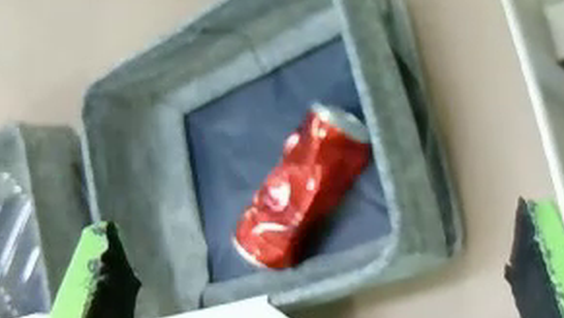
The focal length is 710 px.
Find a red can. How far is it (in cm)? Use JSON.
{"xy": [326, 156], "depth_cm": 49.3}
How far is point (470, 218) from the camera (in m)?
0.47
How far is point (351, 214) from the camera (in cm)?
52.8
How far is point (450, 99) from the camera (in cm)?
50.3
